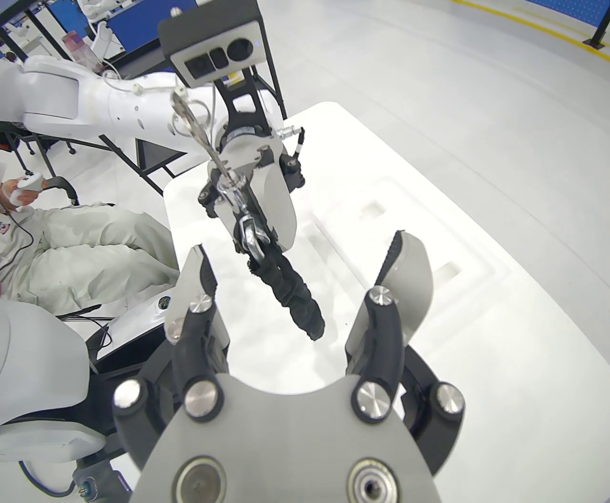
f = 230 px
38 centimeters — is the surface at (324, 249) closer than that to the camera? Write 1 for yes and 0 for no.
0
Where along the depth axis is the surface at (245, 433), counting from the camera?
5 centimeters.
Report the depth value at the surface at (121, 176).
163 centimeters.
Let me know the depth of the surface at (442, 106).
123 centimeters.
Can you tell how far the surface at (450, 43) is from the camera?
145 centimeters.
Judging from the image, how far is the surface at (450, 43) from the surface at (489, 140)?
93 centimeters.
